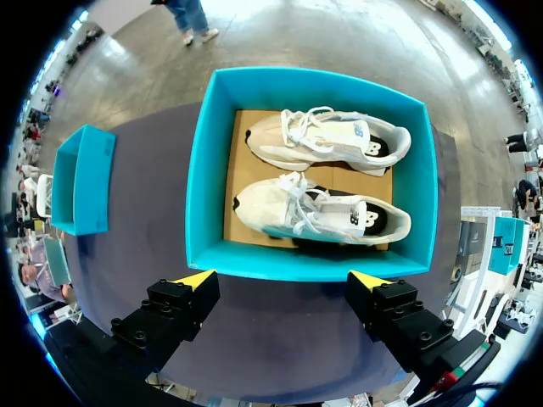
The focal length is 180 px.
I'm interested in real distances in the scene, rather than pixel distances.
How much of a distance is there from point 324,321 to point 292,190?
319mm

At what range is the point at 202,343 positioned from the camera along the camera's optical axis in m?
0.347

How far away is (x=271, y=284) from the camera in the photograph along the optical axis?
1.139 ft

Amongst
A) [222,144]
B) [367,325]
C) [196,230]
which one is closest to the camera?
[367,325]

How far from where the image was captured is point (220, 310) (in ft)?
1.138

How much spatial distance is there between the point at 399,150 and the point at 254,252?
11.50 inches

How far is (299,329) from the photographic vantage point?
0.349m

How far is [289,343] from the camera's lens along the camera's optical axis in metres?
0.349

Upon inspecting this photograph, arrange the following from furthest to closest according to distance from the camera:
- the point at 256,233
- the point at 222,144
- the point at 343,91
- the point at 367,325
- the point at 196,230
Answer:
the point at 256,233 → the point at 222,144 → the point at 343,91 → the point at 196,230 → the point at 367,325

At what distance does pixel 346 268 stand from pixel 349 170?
199mm

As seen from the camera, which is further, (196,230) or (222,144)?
(222,144)

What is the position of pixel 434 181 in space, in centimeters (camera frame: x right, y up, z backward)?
(24.6, 4.4, -21.0)

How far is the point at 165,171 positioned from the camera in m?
0.343

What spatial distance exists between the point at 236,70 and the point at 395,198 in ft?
1.265

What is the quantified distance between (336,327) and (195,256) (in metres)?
0.360

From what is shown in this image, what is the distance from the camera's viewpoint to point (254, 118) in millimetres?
336

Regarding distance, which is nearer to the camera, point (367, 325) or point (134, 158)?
point (367, 325)

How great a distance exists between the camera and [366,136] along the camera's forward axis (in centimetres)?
23.9

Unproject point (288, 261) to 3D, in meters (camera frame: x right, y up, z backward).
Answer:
(0.007, -0.079, -0.258)

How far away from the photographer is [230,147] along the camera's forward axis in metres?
0.334

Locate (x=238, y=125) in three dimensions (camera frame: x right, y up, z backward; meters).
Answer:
(-0.093, 0.172, -0.337)

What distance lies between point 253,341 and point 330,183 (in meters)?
0.413

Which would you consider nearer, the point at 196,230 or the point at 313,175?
the point at 196,230
